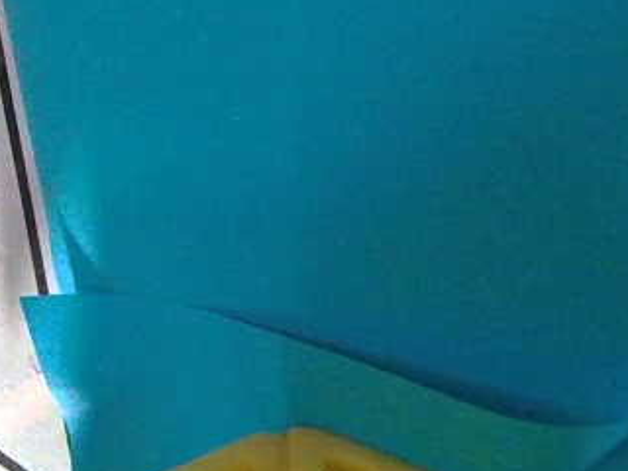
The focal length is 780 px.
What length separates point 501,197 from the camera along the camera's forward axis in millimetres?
67

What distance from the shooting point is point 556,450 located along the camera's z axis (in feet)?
0.23

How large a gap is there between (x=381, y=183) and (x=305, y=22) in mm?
18

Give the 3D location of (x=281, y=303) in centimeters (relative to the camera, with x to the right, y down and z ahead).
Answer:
(-0.4, 0.8, 9.0)

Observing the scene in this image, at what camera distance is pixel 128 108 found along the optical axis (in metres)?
0.10

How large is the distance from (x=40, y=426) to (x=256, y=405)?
73 millimetres

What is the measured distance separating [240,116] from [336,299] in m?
0.02

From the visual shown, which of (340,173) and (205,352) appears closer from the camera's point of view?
(340,173)

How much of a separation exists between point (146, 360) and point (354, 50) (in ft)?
0.19

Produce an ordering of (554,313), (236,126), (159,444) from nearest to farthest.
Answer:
(554,313) < (236,126) < (159,444)

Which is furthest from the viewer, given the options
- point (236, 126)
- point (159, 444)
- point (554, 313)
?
point (159, 444)

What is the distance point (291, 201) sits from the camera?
3.31 inches

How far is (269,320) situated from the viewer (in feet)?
0.30

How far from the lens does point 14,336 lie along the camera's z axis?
0.15m

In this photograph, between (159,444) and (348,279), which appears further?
(159,444)

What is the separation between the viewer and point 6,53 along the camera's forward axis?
0.397 ft

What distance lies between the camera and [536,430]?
0.230ft

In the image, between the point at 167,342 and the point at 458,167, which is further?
the point at 167,342

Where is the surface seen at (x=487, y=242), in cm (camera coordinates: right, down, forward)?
(1.5, 0.1, 6.9)

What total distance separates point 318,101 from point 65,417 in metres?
0.08

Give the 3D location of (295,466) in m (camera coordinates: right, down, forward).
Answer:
(-0.002, 0.024, 0.081)

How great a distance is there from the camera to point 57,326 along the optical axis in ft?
0.40
